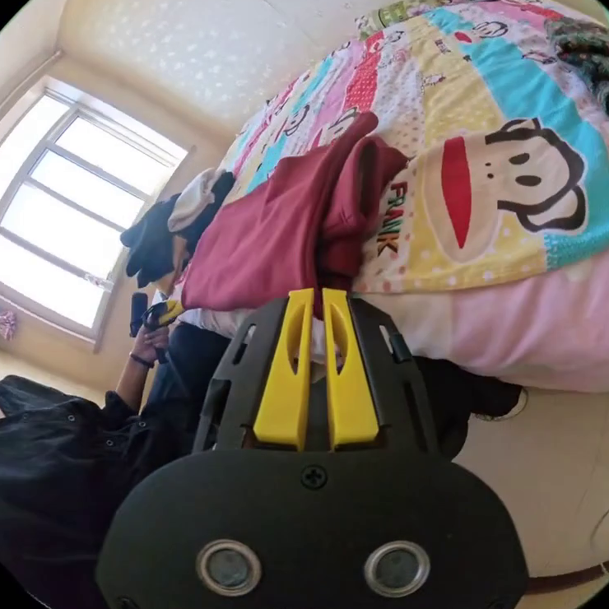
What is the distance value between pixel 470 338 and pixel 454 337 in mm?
15

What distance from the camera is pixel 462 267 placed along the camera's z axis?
0.176 metres

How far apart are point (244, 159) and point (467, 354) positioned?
131.6 cm

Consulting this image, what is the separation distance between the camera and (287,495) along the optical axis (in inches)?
1.64

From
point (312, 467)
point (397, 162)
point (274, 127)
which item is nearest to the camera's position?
point (312, 467)

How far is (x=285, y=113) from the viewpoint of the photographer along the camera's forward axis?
903mm

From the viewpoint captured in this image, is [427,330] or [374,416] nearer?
[374,416]

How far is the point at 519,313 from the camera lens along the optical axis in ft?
0.438

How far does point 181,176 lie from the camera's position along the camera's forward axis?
1914 millimetres

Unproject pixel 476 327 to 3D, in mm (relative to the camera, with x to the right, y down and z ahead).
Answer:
(148, 21, 165)

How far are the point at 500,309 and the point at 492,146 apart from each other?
211mm

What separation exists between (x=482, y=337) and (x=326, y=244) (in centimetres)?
18.9

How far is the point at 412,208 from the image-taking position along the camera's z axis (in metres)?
0.232

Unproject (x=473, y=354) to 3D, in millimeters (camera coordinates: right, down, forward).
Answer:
(150, 46, 170)

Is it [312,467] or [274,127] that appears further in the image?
[274,127]

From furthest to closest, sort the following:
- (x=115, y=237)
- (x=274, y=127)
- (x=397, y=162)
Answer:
(x=115, y=237) > (x=274, y=127) > (x=397, y=162)

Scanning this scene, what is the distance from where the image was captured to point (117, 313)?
1664 mm

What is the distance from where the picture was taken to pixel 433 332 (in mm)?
197

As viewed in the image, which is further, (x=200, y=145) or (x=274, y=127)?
(x=200, y=145)

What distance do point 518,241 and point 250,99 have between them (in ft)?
7.881

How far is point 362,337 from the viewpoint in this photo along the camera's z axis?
8.8cm

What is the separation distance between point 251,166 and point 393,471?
1.082 metres

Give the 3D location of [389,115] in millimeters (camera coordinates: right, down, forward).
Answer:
(165, -374, 344)
